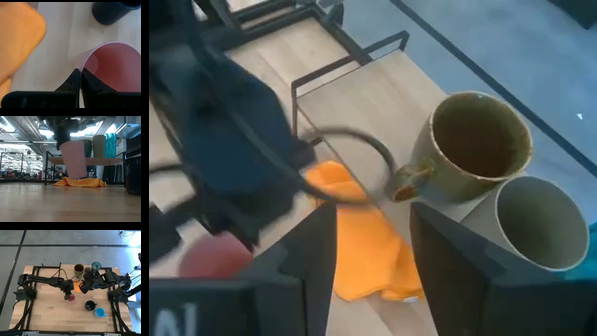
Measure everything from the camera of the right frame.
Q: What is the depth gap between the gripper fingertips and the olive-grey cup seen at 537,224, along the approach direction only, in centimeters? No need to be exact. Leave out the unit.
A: 14
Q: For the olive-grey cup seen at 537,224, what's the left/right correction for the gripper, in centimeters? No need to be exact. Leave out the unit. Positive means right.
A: 16
